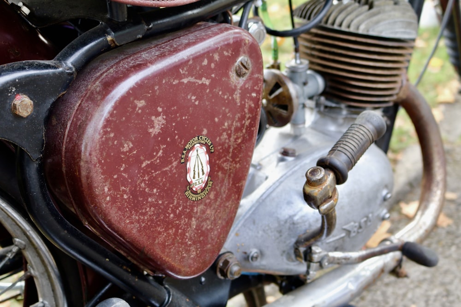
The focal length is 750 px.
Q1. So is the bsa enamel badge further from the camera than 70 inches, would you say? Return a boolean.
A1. false

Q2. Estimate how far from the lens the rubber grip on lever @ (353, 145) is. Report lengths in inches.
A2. 39.1

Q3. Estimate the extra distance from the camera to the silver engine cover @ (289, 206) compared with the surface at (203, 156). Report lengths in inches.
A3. 7.8

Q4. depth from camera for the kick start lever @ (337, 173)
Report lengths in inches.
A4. 38.2

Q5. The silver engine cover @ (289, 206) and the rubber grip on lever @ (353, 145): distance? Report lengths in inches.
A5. 6.6

